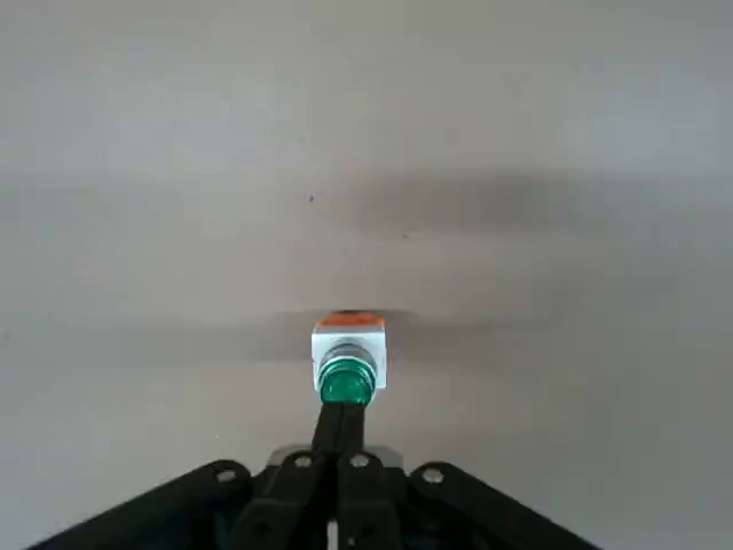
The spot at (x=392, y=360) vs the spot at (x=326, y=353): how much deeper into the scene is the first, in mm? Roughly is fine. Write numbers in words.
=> Fifty-five millimetres
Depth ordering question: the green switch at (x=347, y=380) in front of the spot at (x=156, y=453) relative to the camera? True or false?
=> True
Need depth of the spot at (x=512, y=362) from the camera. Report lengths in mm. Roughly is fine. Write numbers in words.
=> Two hundred seventy millimetres
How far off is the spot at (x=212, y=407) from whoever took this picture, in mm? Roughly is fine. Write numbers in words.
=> Two hundred seventy-five millimetres
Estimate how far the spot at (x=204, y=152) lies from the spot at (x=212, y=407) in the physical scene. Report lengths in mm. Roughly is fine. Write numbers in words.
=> One hundred fifty-two millimetres
